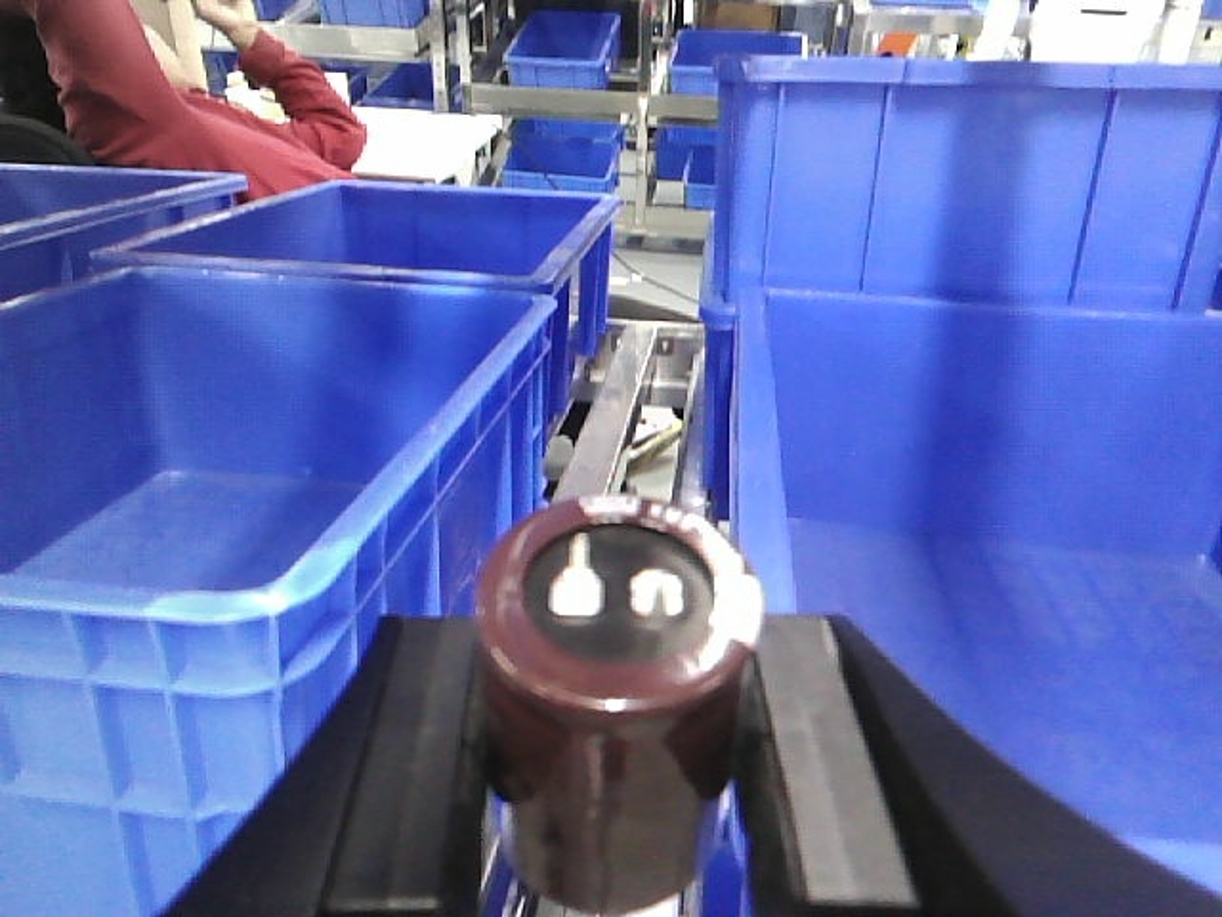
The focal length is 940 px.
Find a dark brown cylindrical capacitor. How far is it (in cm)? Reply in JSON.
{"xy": [621, 612], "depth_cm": 9.8}
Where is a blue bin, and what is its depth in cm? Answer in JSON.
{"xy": [69, 220], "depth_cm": 78.4}
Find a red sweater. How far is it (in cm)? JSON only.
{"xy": [125, 113], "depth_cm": 111.6}
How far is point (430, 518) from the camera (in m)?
0.401
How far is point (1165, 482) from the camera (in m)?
0.616
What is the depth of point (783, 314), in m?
0.618
